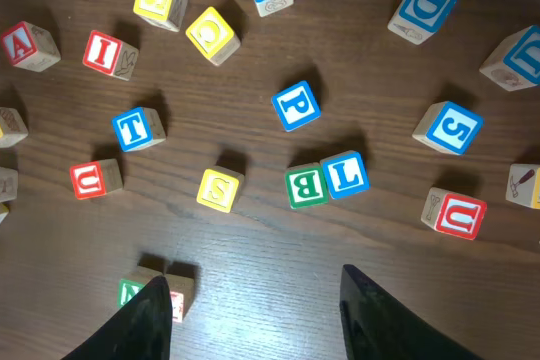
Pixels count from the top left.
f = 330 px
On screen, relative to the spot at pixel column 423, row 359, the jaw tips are higher.
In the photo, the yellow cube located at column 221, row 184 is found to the left of the gripper.
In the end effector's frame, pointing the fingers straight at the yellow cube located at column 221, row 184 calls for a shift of 21 millimetres left and 44 millimetres down.
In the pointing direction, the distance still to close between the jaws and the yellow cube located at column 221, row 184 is 169 millimetres.
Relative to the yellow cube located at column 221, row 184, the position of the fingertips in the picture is lower.
